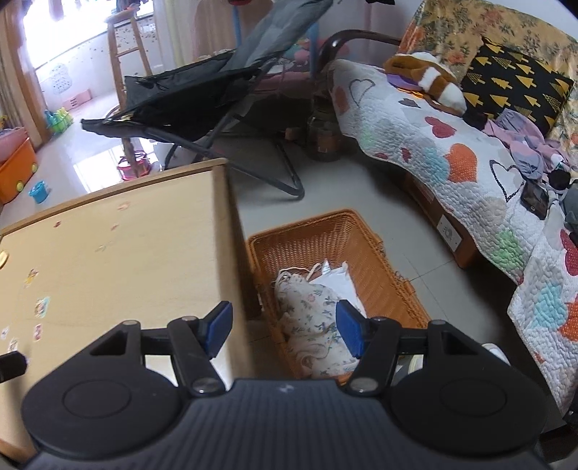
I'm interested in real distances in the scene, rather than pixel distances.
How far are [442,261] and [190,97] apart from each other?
82.9cm

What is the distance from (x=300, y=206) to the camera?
0.889 meters

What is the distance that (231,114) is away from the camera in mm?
645

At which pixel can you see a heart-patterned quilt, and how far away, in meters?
(426, 145), 0.545 meters

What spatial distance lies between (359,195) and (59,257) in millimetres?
873

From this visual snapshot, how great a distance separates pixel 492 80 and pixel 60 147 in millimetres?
2637

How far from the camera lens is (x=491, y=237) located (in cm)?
42.3

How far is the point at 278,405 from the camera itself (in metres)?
0.049

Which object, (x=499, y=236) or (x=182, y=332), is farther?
(x=499, y=236)

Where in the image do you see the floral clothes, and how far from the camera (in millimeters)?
(313, 325), 566 millimeters

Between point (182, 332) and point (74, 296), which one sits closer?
point (182, 332)

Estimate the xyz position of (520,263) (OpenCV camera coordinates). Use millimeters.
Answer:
(448, 35, 376)

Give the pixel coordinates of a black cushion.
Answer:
[513, 83]

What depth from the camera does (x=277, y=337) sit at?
1.481 feet

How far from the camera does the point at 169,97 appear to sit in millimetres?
553

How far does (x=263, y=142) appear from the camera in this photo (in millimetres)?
1159

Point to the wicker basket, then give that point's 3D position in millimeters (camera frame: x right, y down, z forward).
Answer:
(379, 253), at (201, 18, 557)

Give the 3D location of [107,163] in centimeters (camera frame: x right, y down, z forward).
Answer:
(-96.8, -44.3, 120.8)

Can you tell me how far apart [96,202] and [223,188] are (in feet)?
0.607

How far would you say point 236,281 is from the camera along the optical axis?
0.222m

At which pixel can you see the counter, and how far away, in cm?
(126, 253), 24.1 cm

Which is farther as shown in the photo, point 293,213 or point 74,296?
point 293,213

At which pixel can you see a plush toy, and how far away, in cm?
(426, 76), 64.9 cm
